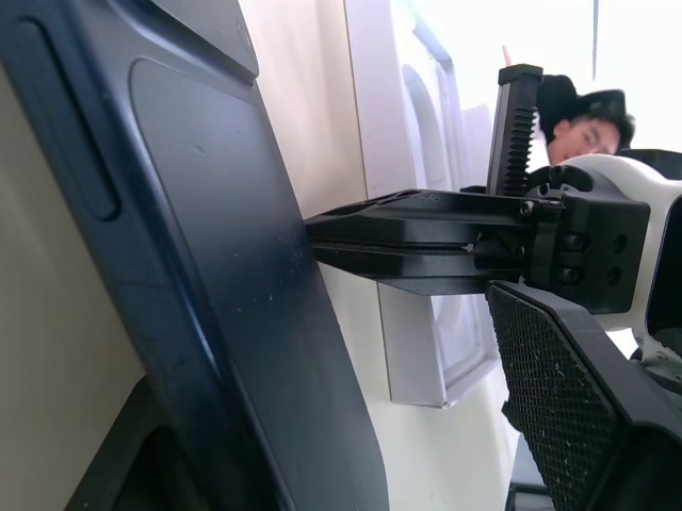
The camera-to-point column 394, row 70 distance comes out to 0.176 m.
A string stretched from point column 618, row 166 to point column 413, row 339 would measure 0.095 m.
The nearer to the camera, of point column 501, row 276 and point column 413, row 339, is point column 501, row 276.
